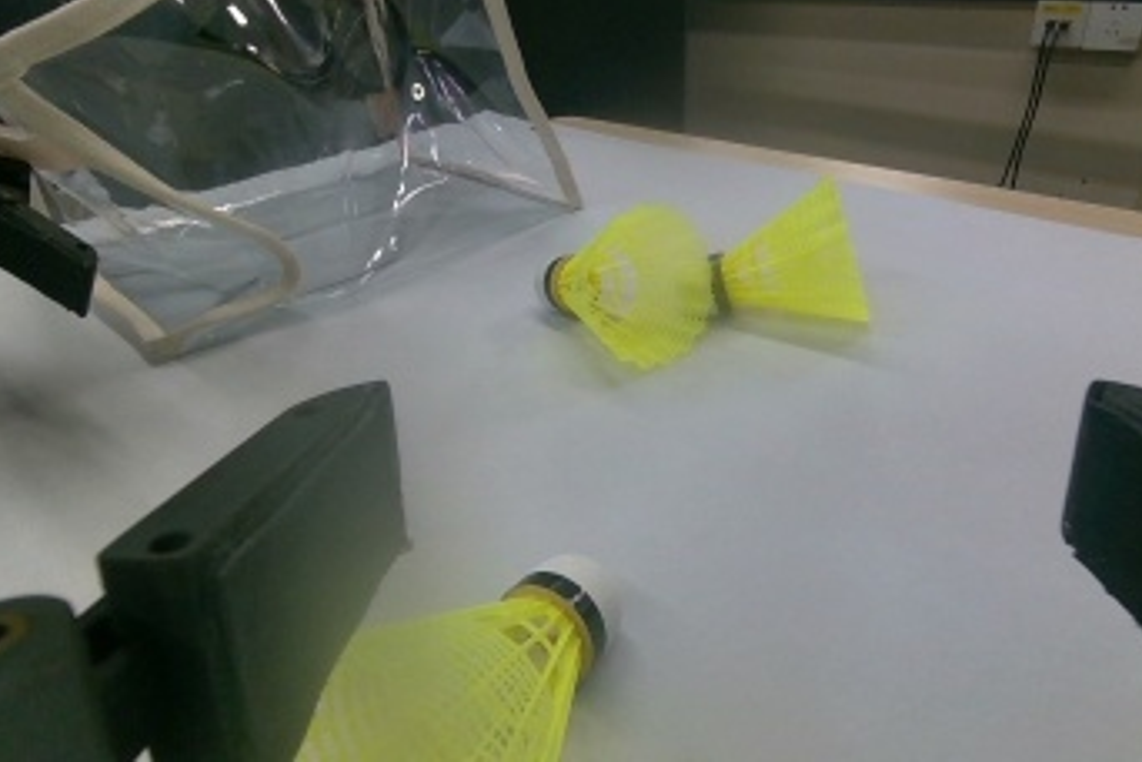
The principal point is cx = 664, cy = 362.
Prompt: What would the coordinates of the yellow shuttlecock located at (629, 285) be in the camera's reference frame (x right, y down, z forward), in inches?
Response: (-0.6, -1.2, 11.8)

